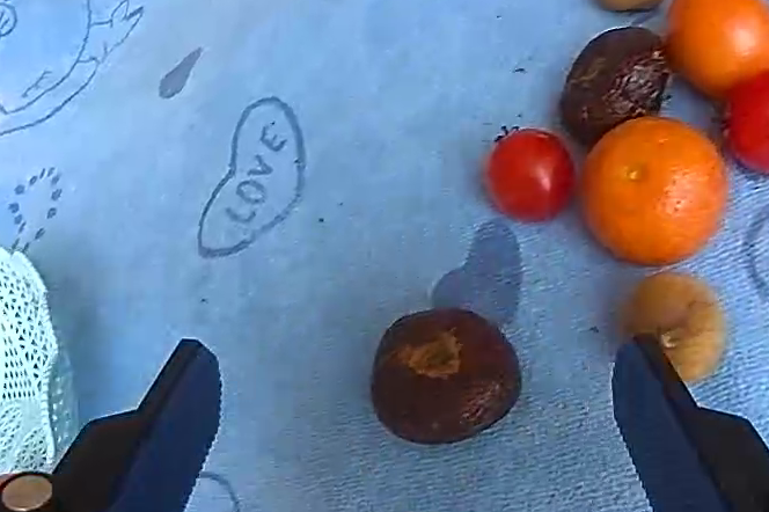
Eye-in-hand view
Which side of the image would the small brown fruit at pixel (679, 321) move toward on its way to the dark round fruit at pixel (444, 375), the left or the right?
left
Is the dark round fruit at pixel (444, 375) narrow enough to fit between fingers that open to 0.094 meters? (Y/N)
Y
